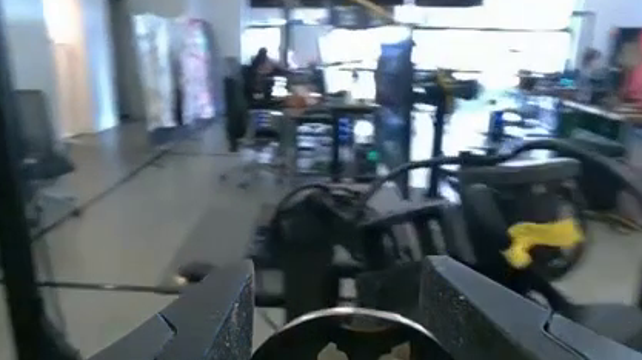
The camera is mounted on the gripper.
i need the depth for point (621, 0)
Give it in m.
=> 4.91m.
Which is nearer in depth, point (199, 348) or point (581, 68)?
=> Point (199, 348).
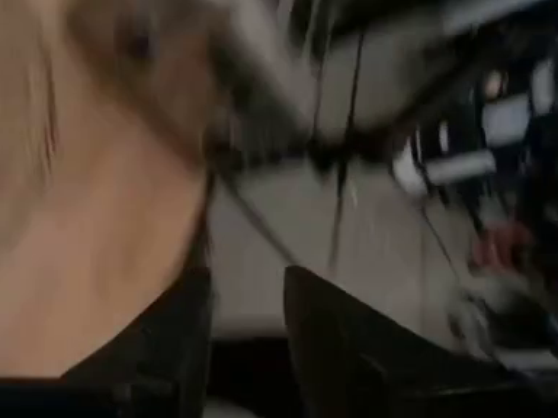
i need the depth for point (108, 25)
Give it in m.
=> 0.48m.
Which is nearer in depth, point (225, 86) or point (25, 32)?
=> Point (25, 32).
